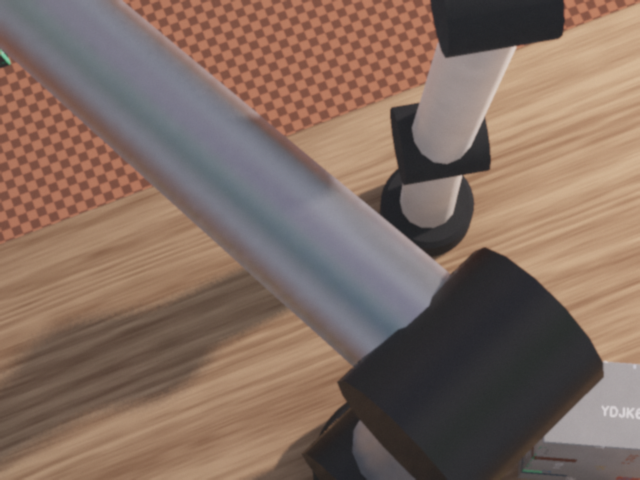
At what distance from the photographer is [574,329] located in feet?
3.019

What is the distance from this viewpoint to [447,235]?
1.442 m

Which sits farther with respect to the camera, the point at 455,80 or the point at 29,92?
the point at 29,92

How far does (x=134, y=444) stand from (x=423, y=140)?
1.206 feet

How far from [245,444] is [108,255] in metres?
0.191

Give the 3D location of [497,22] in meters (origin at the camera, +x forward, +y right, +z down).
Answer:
(0.942, 0.092, -0.113)

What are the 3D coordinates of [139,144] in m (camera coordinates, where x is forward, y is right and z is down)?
(1.049, -0.104, -0.055)

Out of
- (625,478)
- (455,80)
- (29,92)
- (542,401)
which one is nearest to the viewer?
(542,401)

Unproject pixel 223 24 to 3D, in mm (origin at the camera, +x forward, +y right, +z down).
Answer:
(2546, -135, -302)

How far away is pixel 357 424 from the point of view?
127.1 cm

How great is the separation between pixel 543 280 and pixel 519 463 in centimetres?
15.2

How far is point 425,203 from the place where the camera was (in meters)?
1.381

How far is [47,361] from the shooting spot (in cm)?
145.0

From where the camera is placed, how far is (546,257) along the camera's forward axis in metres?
1.473

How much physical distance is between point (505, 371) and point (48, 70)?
0.359 meters

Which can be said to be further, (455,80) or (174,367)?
(174,367)

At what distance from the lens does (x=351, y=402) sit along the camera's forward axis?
0.966m

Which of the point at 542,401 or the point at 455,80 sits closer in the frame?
the point at 542,401

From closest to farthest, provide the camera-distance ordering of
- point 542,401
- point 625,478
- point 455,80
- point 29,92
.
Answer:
point 542,401 → point 455,80 → point 625,478 → point 29,92

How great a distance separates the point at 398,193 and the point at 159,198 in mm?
197

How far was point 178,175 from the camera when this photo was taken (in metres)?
1.031

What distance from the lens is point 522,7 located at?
3.081 ft

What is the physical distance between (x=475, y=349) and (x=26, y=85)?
170.3 centimetres
